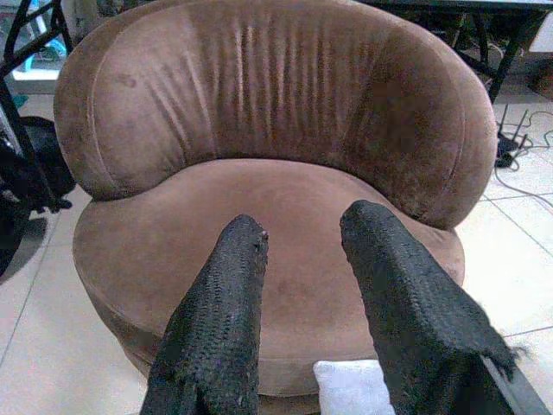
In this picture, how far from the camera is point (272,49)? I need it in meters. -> 0.811 meters
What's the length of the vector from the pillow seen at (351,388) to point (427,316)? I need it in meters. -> 0.520 meters
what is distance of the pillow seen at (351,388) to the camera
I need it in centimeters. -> 51.2 centimeters
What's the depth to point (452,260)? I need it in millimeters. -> 678 millimeters
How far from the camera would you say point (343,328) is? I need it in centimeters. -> 54.4 centimeters
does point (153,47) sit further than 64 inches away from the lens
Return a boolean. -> False
